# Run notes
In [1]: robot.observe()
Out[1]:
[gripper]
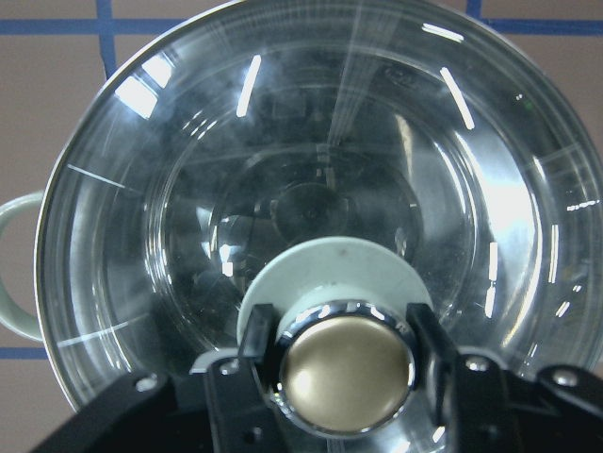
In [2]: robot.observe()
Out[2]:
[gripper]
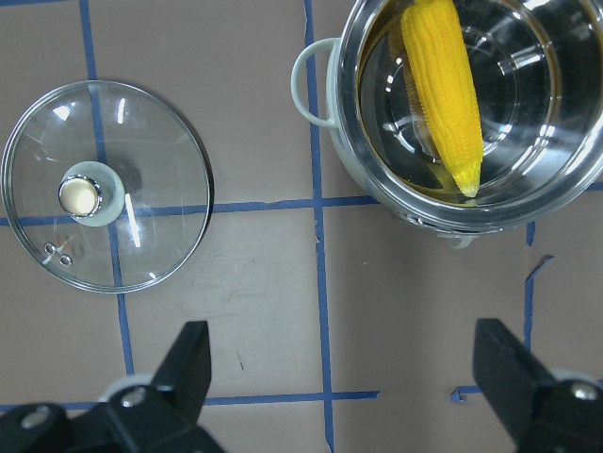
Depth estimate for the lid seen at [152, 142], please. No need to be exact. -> Around 490 mm
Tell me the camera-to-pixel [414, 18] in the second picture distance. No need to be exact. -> Around 387 mm
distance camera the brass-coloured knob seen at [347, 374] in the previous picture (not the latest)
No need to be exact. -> Around 128 mm
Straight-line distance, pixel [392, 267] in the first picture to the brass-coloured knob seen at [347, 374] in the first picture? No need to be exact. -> Around 42 mm
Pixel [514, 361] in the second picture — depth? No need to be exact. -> Around 116 mm
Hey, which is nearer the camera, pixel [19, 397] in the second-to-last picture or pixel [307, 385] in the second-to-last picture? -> Pixel [307, 385] in the second-to-last picture
